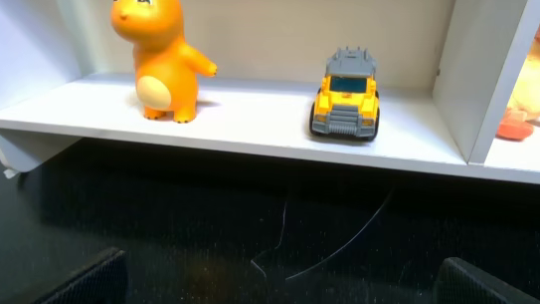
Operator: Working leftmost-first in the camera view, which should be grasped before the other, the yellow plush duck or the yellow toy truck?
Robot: the yellow toy truck
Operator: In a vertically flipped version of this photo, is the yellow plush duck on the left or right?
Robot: right
